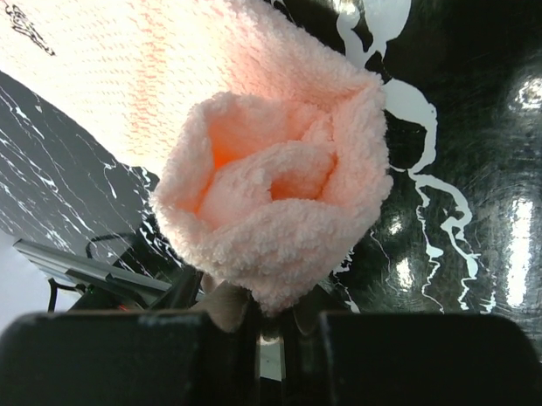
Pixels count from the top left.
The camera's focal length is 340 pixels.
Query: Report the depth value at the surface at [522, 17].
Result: 8.1 cm
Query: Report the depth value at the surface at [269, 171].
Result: 9.9 cm
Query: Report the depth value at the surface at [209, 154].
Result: 10.3 cm
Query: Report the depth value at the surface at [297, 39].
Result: 10.3 cm
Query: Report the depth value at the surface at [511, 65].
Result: 8.8 cm
